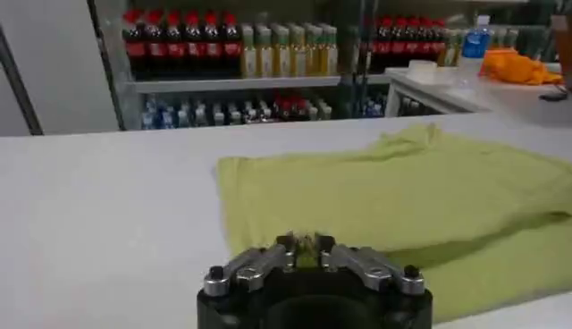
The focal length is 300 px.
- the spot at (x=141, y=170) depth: 16.8 in
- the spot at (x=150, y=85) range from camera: 45.3 in
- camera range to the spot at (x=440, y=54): 56.4 in
